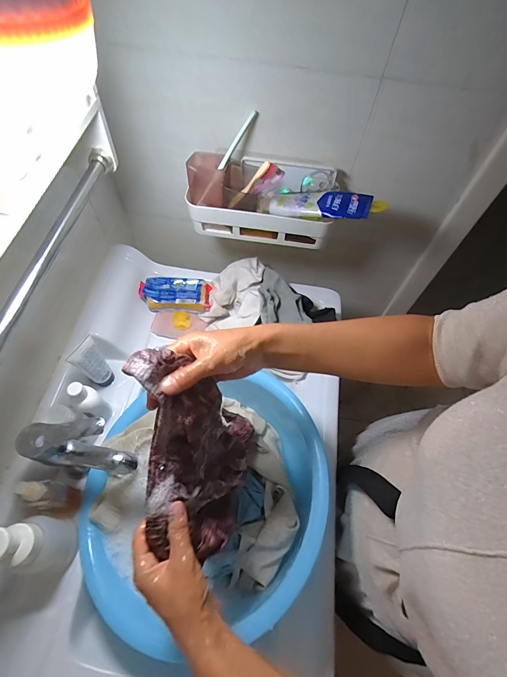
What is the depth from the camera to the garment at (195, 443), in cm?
42.0
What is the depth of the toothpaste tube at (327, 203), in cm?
56.6
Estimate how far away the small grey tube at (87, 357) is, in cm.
59.1
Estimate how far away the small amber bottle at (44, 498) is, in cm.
47.8
